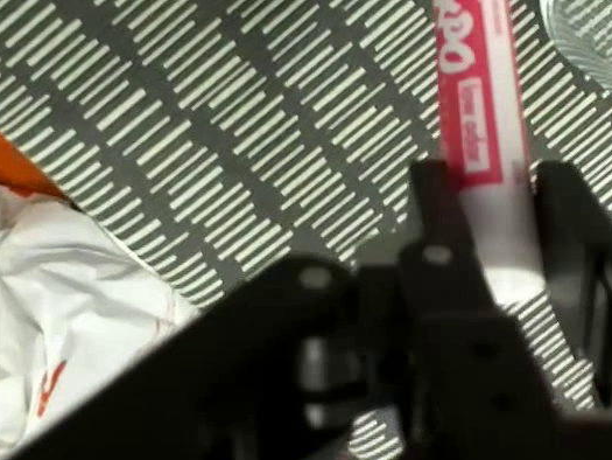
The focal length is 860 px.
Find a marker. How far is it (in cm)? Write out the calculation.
Location: (482, 119)
Opposite edges: (437, 76), (515, 66)
Span in pixels = sqrt((515 - 437)^2 + (76 - 66)^2) = 79 px
Physical span: about 1.7 cm
Depth = focal length * physical span / span in pixels = 860 * 1.7 / 79 = 18.5 cm
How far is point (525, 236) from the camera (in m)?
0.162
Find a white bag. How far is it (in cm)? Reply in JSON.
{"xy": [51, 304], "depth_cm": 80.4}
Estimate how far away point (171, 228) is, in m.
0.357
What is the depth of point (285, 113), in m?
0.345
